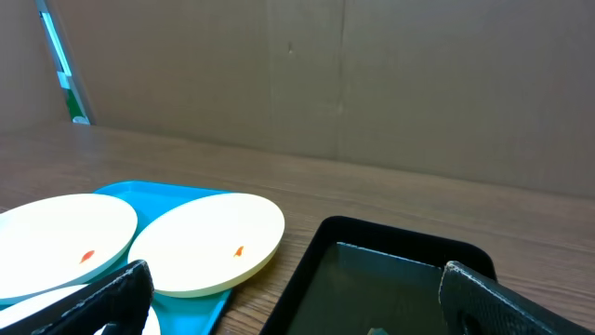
The white plate at [209, 236] sits 39 centimeters from the camera.
The black tray at [390, 280] sits 33 centimeters from the camera.
By my estimate, the surface at [450, 32] is 48 centimeters from the camera.
Of the surface at [244, 120] and the surface at [326, 24], the one sitting further away is the surface at [244, 120].
The surface at [363, 84] appears at a camera distance of 57 centimeters.
The surface at [393, 100] has a depth from the camera of 56 centimeters.
The straight-line distance between the black tray at [390, 280] and the surface at [326, 24] is 44 centimeters.
